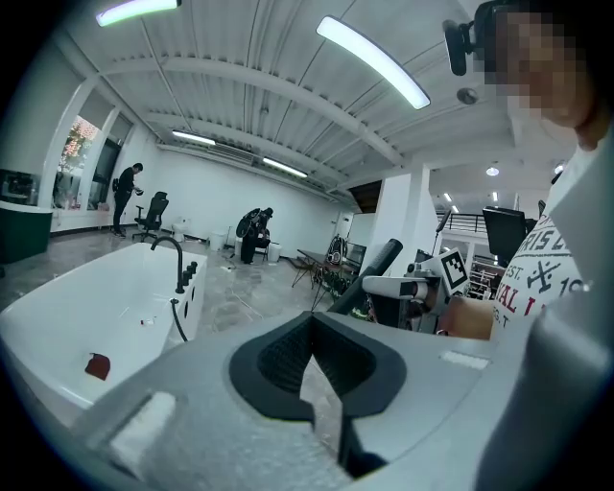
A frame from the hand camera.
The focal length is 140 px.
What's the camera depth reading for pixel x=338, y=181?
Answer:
Around 4.04 m.
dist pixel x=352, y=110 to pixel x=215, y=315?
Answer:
Looks like 3.06 m.
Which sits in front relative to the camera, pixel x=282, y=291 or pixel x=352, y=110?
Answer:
Pixel x=352, y=110 is nearer.
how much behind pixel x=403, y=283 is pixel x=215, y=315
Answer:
Around 1.07 m, I think.
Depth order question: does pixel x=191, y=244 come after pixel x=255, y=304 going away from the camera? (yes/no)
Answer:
Yes.
